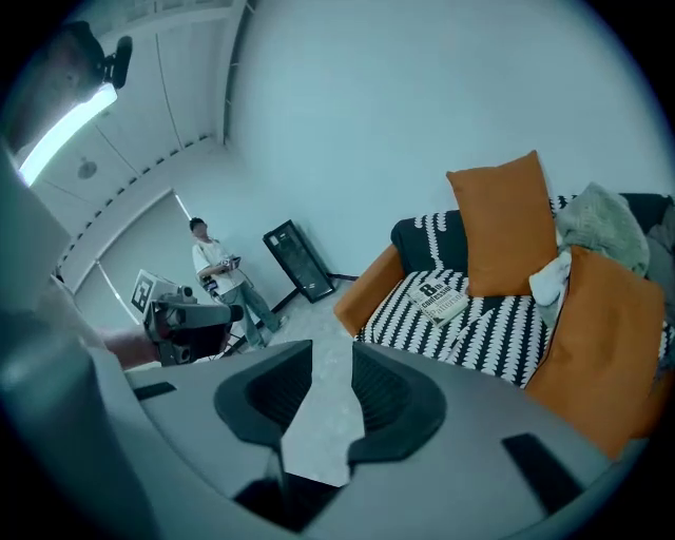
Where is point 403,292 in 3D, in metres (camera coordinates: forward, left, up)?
(0.849, -0.368, -0.143)

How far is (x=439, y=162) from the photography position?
63.7cm

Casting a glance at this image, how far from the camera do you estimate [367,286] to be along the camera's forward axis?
85.5cm

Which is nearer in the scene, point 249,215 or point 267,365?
point 267,365

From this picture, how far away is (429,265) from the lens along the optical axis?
34.80 inches

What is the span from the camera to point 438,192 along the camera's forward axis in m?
0.734

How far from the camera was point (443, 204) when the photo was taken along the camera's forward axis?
746 millimetres

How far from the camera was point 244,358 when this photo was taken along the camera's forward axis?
0.065m

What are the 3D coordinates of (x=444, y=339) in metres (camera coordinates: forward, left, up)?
(0.504, -0.402, -0.270)

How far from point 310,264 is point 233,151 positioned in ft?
7.194

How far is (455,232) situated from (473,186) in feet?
0.895

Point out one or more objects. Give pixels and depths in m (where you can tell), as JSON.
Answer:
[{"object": "dark leaning panel", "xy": [299, 259], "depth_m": 2.020}, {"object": "person", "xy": [217, 268]}]

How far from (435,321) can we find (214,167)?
318.1cm

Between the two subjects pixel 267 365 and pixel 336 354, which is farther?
pixel 336 354

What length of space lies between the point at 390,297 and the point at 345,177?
0.922 metres

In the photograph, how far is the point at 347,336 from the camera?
1.339 metres

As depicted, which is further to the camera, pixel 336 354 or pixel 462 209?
pixel 336 354

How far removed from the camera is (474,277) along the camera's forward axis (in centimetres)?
54.0
